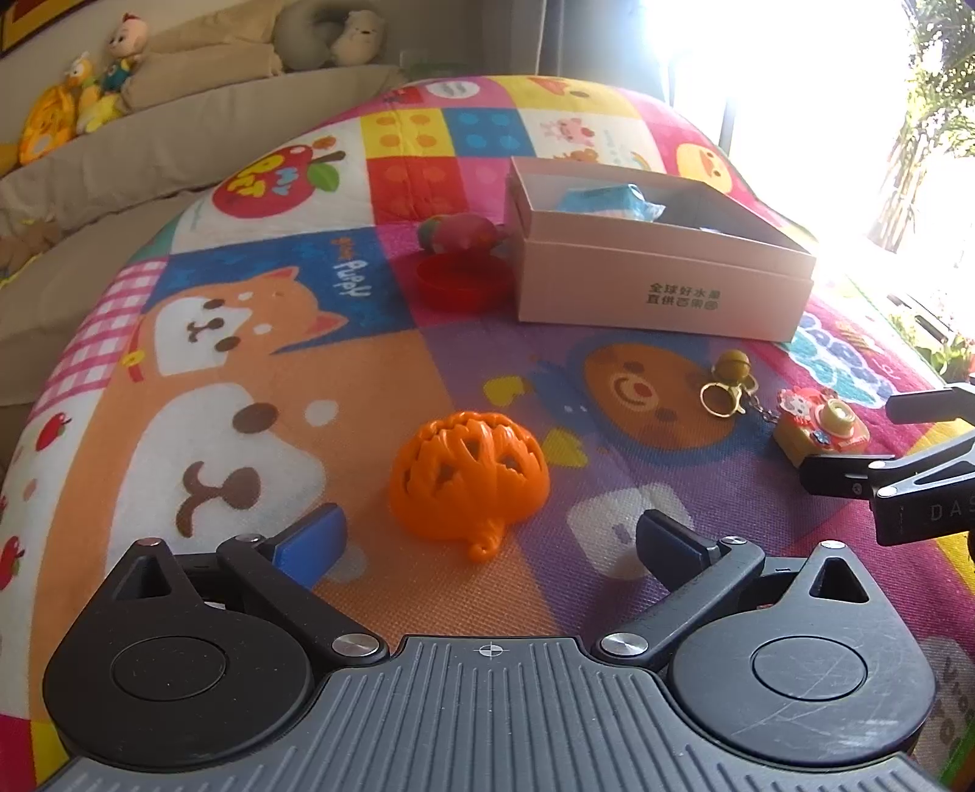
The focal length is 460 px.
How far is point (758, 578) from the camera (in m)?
0.082
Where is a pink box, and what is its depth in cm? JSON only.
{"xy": [665, 286], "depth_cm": 24.8}
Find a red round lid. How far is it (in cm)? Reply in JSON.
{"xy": [457, 282], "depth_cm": 29.5}
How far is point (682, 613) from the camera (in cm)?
6.9
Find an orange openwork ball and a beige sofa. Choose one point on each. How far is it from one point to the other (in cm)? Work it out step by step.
Orange openwork ball: pixel (470, 482), depth ≈ 14.5 cm
Beige sofa: pixel (182, 139), depth ≈ 83.5 cm
Gap across the image ≈ 106.0 cm
Depth gap = 83.5 − 14.5 = 69.0 cm
Distance = √(gap across the image² + depth gap²) = √(106.0² + 69.0²) = 126.5 cm
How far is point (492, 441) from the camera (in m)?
0.150
